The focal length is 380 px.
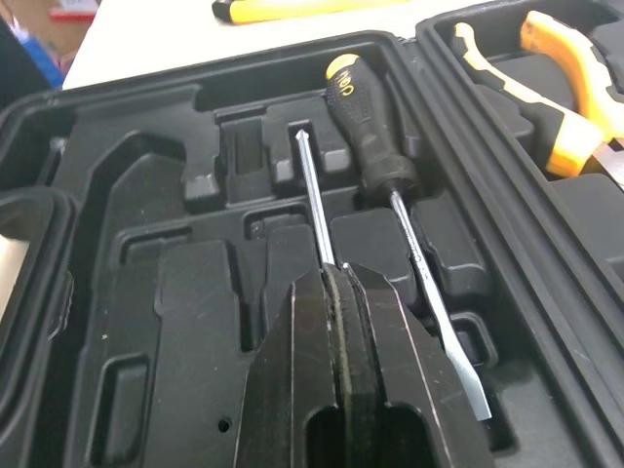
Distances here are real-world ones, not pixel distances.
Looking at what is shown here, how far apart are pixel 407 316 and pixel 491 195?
0.065 meters

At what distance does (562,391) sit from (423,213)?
0.061 m

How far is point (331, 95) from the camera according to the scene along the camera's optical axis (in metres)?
0.167

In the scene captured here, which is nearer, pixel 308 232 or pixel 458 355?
pixel 458 355

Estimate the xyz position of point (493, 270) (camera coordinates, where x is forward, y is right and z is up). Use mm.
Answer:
(107, 51, -10)

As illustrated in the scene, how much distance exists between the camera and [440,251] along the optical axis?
11.5 centimetres

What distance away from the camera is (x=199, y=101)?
184 millimetres

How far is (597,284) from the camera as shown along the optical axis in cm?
9.7

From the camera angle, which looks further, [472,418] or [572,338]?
[572,338]

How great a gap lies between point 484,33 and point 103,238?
0.194m

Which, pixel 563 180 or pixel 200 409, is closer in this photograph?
pixel 200 409

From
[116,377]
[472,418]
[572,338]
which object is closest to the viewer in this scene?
[472,418]

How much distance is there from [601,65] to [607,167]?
55 mm

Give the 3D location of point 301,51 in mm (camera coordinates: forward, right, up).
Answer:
(184, -5, 89)

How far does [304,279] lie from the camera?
0.090m

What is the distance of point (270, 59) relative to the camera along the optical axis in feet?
0.605

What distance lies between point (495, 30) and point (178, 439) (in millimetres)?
213

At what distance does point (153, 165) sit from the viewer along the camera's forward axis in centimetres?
16.9

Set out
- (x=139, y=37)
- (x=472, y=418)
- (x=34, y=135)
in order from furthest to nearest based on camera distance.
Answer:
(x=139, y=37)
(x=34, y=135)
(x=472, y=418)

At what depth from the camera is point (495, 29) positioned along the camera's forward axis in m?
0.183

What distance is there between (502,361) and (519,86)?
4.34 inches

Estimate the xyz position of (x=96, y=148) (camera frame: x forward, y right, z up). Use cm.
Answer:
(16.8, -9.5, 3.8)

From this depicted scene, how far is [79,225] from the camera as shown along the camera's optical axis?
0.138 metres
